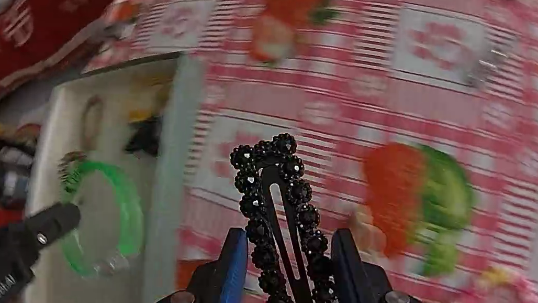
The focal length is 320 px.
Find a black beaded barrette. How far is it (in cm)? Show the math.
Pixel: (262, 165)
Endpoints: (254, 244), (318, 226)
Apparent size = √((318 − 254)² + (244 − 226)²) = 66 px
Physical size ≈ 2.5 cm
Depth = focal length × physical size / apparent size = 320 × 2.5 / 66 = 12.1 cm
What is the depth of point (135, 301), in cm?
23.7
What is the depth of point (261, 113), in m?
0.248
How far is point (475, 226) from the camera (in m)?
0.179
